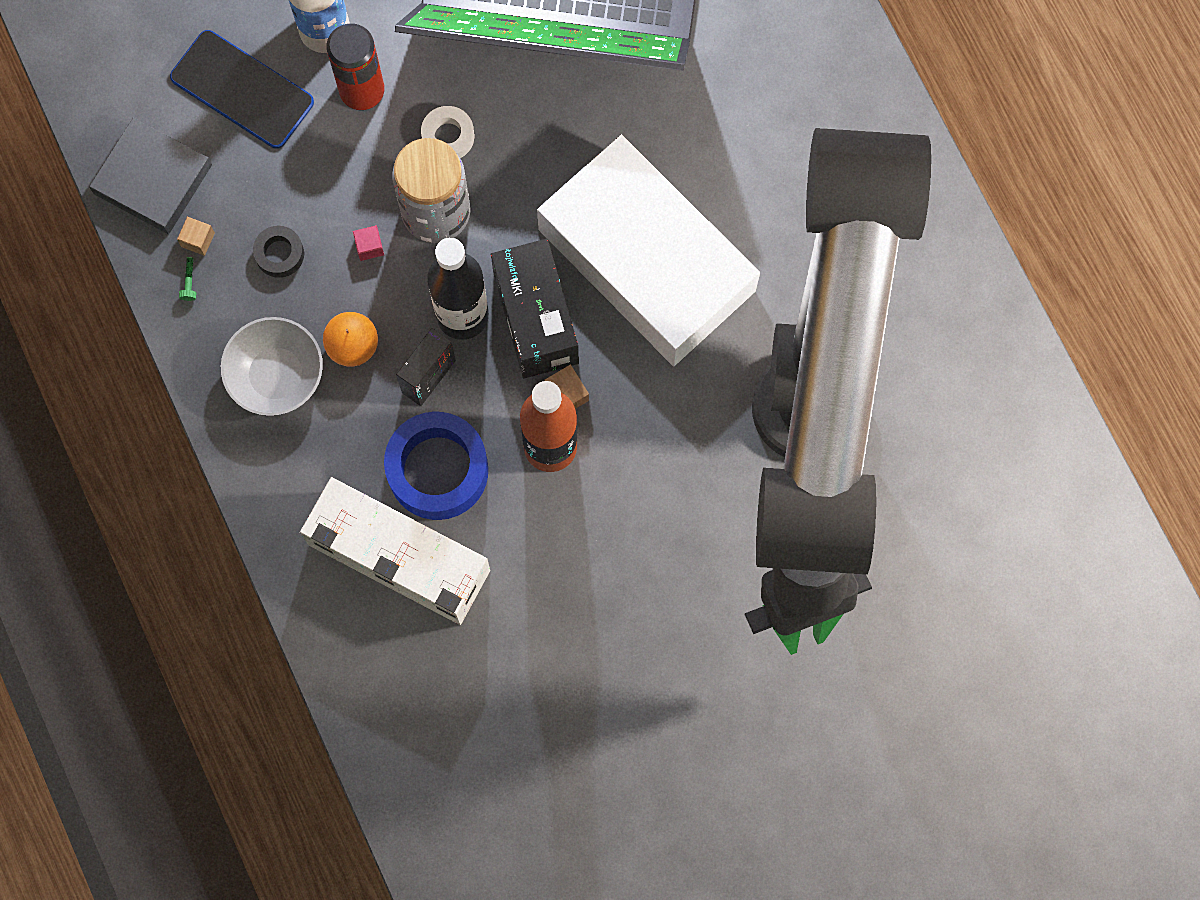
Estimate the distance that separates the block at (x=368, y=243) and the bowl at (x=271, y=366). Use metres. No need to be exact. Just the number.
0.2
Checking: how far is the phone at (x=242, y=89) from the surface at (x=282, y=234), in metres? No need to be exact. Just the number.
0.2
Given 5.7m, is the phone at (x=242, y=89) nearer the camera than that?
yes
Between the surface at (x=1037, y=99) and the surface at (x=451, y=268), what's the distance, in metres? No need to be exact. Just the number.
1.3
